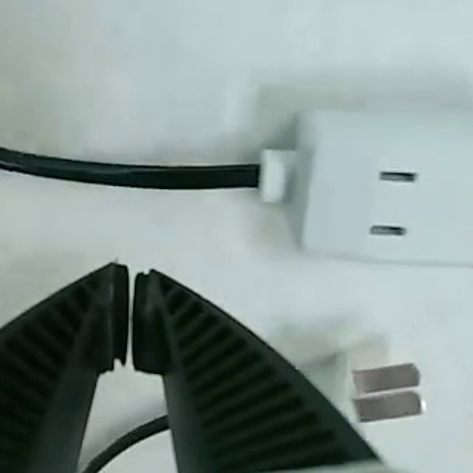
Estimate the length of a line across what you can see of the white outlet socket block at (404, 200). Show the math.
Physical size ≈ 3.5 cm
Endpoints: (402, 261), (409, 112)
Size in pixels = √((409 - 402)² + (261 - 112)²) = 149 px
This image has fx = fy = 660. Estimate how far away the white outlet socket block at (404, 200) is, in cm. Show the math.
Depth = focal length × physical size / size in pixels = 660 × 3.5 / 149 = 15.5 cm
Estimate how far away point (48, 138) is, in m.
0.164
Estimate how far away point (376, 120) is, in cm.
15.3
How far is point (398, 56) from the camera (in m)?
0.154
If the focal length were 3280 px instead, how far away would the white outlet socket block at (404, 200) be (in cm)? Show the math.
Depth = focal length × physical size / size in pixels = 3280 × 3.5 / 149 = 77.0 cm
